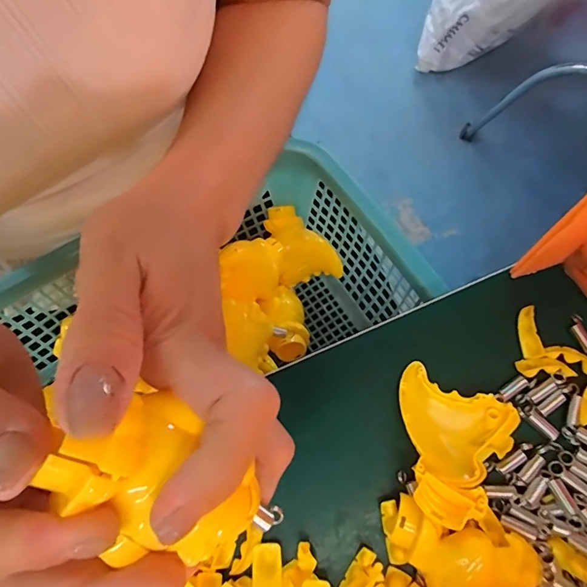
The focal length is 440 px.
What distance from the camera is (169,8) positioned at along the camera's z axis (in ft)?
0.54

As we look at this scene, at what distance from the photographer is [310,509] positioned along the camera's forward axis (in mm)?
231

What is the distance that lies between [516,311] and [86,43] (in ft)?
0.81

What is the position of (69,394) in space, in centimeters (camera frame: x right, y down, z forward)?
(-5.7, 2.6, 11.2)

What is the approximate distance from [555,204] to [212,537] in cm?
120.4

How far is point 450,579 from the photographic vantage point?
0.639 ft

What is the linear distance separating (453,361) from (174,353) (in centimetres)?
16.9

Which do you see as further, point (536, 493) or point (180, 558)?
point (536, 493)

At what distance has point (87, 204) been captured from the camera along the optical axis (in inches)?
11.89

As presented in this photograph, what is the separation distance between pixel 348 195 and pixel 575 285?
0.513 ft

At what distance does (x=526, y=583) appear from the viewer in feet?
0.62

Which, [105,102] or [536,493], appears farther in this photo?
[536,493]

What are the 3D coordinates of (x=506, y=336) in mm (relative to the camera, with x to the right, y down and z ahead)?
(121, 24, 251)

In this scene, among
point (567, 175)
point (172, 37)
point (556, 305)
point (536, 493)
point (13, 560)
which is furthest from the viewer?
point (567, 175)

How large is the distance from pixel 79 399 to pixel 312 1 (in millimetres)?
253

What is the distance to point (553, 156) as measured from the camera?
3.744ft

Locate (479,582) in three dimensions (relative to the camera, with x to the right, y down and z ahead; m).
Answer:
(0.080, 0.125, 0.190)

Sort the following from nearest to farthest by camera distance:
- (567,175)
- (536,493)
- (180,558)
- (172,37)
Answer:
1. (180,558)
2. (172,37)
3. (536,493)
4. (567,175)

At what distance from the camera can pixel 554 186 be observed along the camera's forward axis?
3.630 ft

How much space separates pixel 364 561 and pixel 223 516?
115 mm

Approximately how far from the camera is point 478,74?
3.940 ft

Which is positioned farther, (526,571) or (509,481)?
(509,481)

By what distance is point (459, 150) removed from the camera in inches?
45.29
